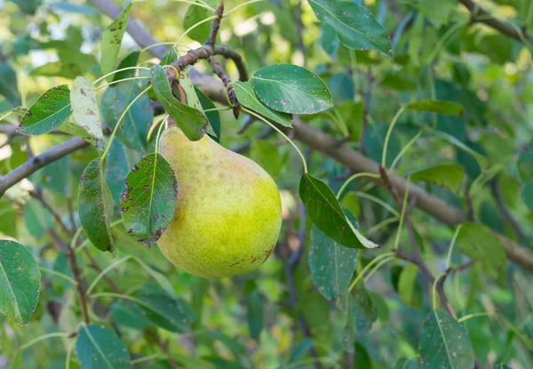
Input: Is the ripe pear at (x=218, y=209) small enough across to fit a 20 cm opening?
Output: Yes
Input: how big is the leaf with holes at (x=96, y=206) lengthwise
Output: 5.5 cm
Input: Give me the width of the leaf at (x=149, y=198), please.
Output: 3.3 cm
